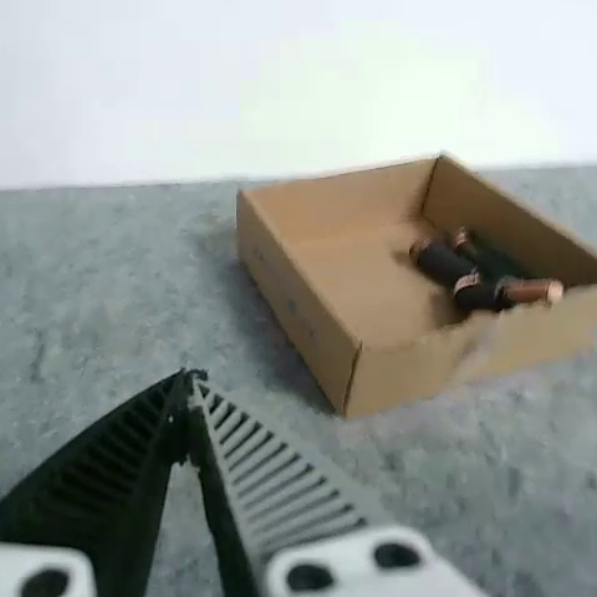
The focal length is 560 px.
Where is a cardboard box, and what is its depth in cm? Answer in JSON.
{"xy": [332, 266], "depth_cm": 36.1}
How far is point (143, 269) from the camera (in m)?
0.370
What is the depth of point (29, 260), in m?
0.381
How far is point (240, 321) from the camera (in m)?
0.325
